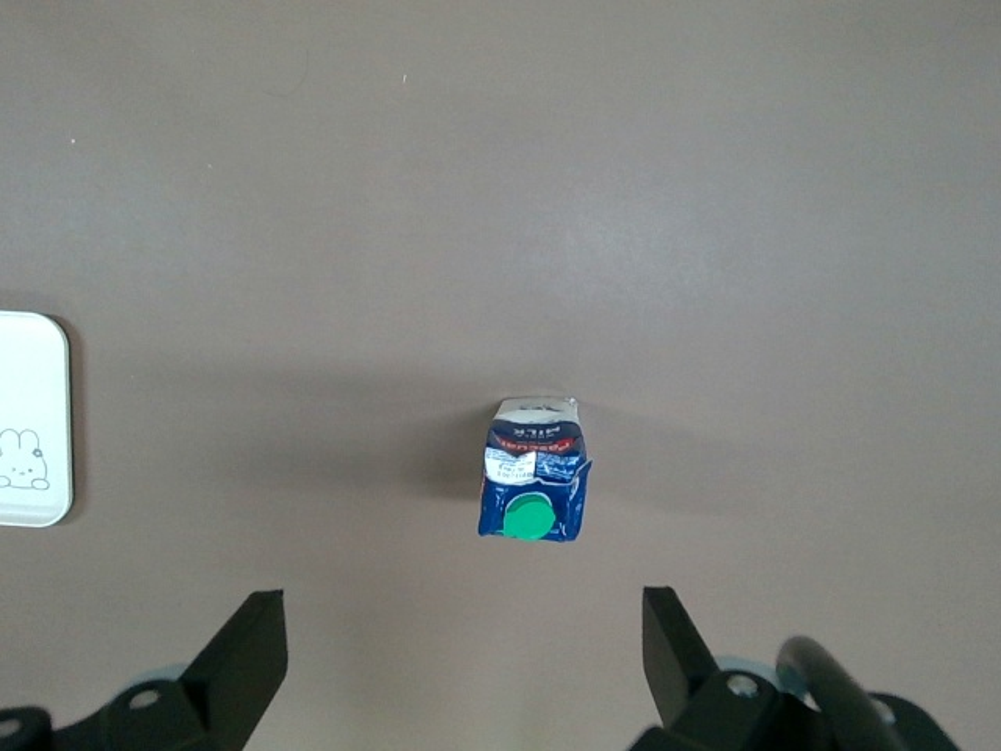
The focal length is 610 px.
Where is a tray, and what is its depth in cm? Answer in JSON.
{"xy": [28, 424], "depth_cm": 61.1}
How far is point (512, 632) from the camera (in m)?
0.629
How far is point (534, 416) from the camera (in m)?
0.498
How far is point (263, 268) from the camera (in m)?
0.591
